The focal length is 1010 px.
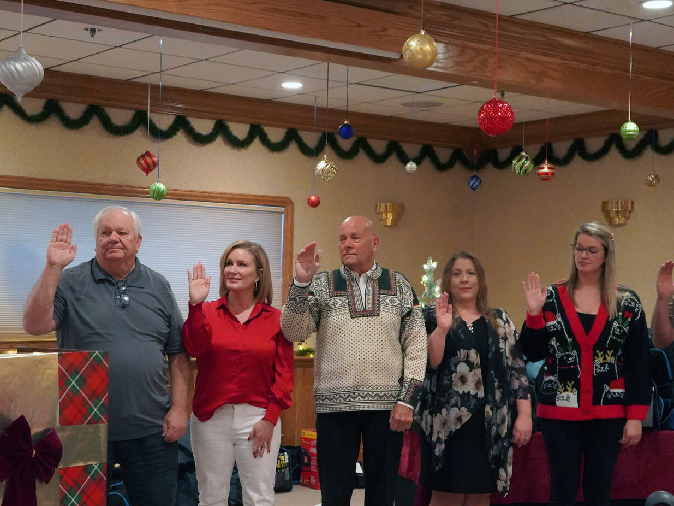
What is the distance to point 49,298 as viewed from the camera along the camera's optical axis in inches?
125

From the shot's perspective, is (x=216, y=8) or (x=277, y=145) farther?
(x=277, y=145)

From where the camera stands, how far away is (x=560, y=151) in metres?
8.88

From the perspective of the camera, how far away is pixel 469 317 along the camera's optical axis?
4195 mm

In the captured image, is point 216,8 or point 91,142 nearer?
point 216,8

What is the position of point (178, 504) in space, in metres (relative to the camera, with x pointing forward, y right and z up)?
(5.85, -0.93, -1.48)

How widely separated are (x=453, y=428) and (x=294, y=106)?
4.66 m

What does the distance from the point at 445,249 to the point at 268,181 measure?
2.01 metres

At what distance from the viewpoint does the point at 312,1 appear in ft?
16.3

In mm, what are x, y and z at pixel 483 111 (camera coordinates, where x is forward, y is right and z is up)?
(4427, 633, 610)

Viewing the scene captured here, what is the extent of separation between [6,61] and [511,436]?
2.53 meters

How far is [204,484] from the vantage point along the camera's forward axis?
148 inches

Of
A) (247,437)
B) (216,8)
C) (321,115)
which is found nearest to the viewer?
(247,437)

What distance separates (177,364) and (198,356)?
0.32 ft

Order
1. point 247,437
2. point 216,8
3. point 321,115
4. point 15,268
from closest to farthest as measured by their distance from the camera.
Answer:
point 247,437
point 216,8
point 15,268
point 321,115

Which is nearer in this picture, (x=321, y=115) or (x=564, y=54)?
(x=564, y=54)

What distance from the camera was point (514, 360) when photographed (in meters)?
4.25

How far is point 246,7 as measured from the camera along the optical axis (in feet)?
15.5

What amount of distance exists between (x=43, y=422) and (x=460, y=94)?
5841 mm

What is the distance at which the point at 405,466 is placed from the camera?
4587 millimetres

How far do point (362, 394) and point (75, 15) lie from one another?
83.4 inches

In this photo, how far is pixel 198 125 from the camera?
25.8ft

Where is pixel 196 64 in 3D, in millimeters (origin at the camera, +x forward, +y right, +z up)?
(6670, -932, 1240)
